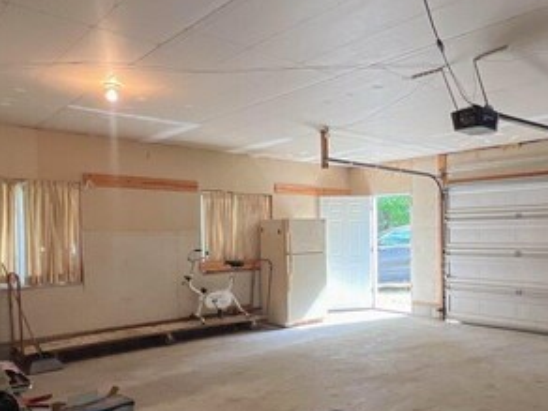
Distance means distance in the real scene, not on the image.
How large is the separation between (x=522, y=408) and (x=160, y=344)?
465cm

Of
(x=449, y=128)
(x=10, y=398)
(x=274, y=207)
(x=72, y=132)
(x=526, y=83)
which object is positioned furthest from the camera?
(x=274, y=207)

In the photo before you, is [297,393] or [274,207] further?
[274,207]

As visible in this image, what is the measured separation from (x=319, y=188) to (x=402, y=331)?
10.6 feet

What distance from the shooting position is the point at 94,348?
618 cm

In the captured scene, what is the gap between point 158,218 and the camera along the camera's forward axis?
24.0ft

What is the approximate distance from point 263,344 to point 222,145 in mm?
2906

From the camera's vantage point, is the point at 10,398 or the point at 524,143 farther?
the point at 524,143

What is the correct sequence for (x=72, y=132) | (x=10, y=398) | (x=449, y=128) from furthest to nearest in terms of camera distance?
(x=72, y=132) > (x=449, y=128) > (x=10, y=398)

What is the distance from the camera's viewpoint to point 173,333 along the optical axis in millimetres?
6758

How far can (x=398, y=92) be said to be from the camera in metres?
4.35

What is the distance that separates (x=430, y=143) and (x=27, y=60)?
4723 millimetres

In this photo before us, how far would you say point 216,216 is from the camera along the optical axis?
7.88m

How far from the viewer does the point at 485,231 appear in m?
6.79

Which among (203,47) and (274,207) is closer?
(203,47)

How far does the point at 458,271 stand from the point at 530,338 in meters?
1.64

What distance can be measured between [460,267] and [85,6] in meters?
6.00

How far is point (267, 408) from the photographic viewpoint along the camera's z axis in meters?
3.94

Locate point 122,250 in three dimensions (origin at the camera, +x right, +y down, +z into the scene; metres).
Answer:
(-1.88, 0.63, 7.02)

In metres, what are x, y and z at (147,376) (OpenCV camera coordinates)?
(-1.20, 1.73, 5.17)

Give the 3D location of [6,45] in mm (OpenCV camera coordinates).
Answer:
(-1680, -1027, 3791)

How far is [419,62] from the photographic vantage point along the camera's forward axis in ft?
11.8

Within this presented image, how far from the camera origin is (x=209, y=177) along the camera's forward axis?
25.6 ft
